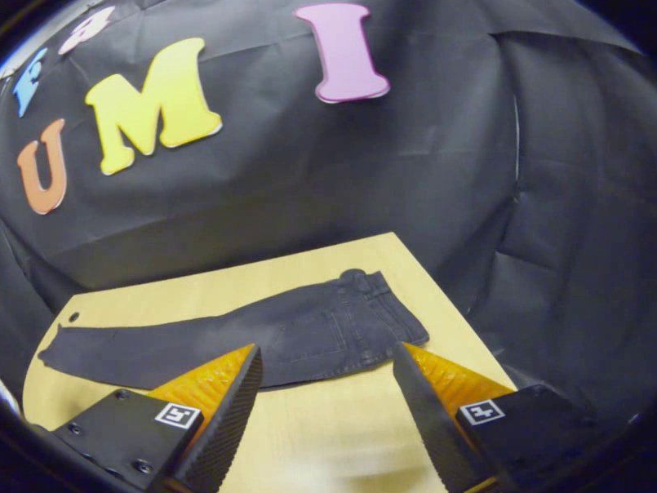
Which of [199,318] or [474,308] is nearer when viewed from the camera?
[199,318]

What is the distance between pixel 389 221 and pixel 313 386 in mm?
477

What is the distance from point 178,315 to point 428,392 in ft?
1.867

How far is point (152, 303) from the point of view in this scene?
55.3 cm

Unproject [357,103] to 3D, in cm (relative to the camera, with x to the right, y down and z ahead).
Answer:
(6.4, -34.6, 48.0)

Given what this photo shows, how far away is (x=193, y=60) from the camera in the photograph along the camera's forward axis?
0.365m

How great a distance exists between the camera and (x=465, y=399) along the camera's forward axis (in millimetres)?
75

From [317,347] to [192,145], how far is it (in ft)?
1.655

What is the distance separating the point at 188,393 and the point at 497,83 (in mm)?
775

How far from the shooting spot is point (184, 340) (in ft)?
1.334

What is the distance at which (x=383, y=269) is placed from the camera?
0.538 m

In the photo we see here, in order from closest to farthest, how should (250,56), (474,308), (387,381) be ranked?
(387,381)
(250,56)
(474,308)

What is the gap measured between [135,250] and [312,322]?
53.1cm

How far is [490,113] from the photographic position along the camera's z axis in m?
0.471

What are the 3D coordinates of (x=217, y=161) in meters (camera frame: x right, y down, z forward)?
(-0.233, -0.203, 0.489)

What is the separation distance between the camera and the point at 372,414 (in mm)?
255

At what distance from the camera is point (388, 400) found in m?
0.269

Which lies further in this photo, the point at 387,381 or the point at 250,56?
the point at 250,56

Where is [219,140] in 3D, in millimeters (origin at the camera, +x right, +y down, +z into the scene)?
(-224, -247, 468)

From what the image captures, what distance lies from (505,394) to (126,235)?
0.772 metres

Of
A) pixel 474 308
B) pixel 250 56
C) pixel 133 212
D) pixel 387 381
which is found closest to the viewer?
pixel 387 381

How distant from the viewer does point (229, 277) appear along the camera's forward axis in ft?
2.002

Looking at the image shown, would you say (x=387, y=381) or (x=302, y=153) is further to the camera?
(x=302, y=153)
